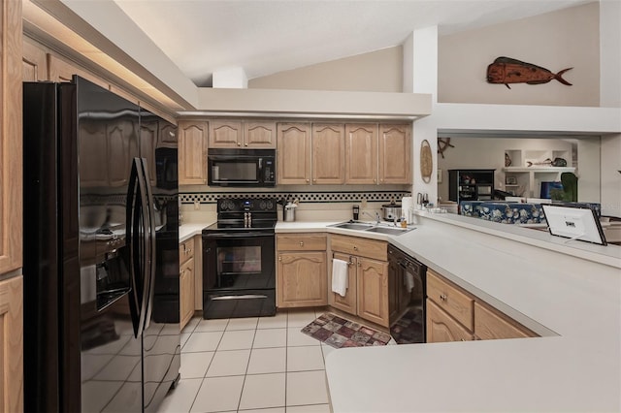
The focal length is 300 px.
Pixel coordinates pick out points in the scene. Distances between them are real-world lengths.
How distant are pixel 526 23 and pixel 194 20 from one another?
4.26 meters

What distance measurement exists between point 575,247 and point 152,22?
2957 mm

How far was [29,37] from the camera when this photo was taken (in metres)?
1.47

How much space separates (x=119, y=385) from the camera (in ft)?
4.23

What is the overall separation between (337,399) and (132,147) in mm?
1367

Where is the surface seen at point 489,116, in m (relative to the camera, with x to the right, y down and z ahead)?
(2.11, -1.06, 3.54)

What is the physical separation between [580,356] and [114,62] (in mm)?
2590

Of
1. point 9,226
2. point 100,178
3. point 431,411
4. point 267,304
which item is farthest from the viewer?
point 267,304

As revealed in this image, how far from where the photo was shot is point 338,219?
12.2ft

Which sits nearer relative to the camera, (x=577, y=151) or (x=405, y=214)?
(x=405, y=214)

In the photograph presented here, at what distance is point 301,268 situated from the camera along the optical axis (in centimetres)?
308

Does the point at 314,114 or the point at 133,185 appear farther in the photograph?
the point at 314,114

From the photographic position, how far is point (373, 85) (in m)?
3.84

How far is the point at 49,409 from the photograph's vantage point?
1.01 metres

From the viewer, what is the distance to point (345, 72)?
3.82m

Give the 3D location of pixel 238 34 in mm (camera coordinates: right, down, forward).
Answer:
(-627, -1494, 2605)

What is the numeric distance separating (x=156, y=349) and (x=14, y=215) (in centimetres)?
110

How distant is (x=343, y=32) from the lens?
309 cm

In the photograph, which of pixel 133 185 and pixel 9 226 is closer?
pixel 9 226

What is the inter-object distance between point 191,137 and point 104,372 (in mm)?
2575

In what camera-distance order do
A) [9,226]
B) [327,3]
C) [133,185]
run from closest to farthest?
1. [9,226]
2. [133,185]
3. [327,3]

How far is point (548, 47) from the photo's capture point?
4.04m

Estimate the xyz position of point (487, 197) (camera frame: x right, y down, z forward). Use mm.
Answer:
(2481, -129, 4207)
